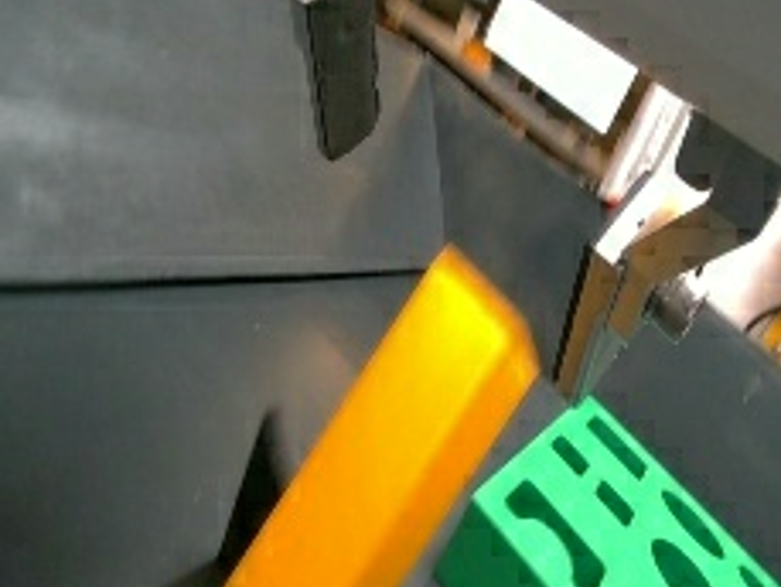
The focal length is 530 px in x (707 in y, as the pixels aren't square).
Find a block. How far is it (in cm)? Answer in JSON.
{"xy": [455, 363], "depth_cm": 15.4}
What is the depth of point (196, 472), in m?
0.280
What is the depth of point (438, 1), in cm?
233.7
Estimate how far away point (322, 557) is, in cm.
15.4
